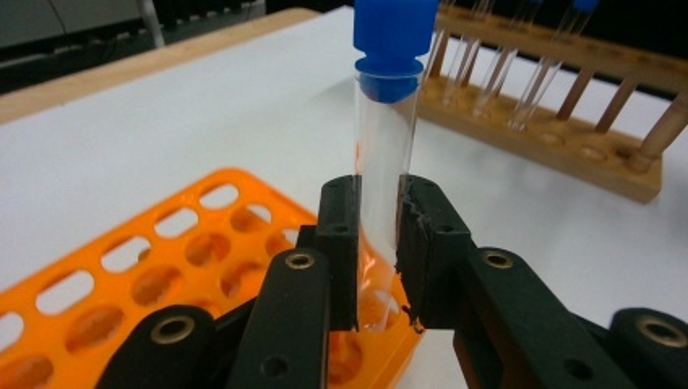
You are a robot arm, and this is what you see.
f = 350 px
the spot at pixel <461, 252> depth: 3.0 inches
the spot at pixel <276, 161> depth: 10.3 inches
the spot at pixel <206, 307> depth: 5.0 inches
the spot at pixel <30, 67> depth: 62.4 inches
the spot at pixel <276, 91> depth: 13.3 inches
